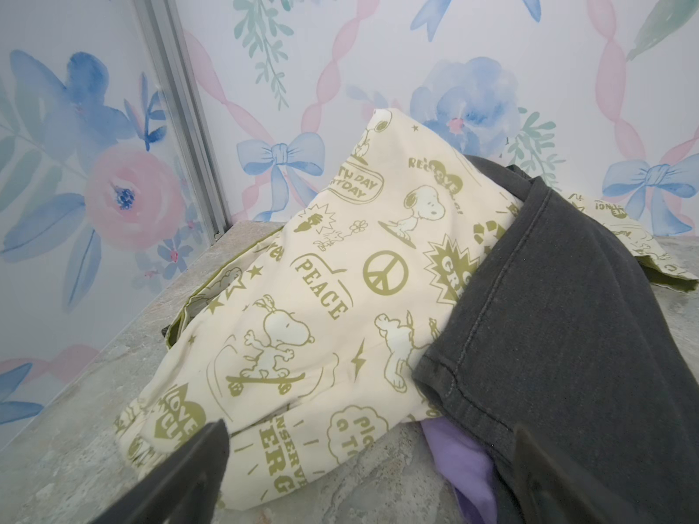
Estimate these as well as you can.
A person stands in front of the camera, facing it. Which of their hands, right or left, is nearer to the cloth at pixel (553, 368)?
left
Pushing the cloth at pixel (553, 368) rightward: does that bring it nearer the image centre?
no
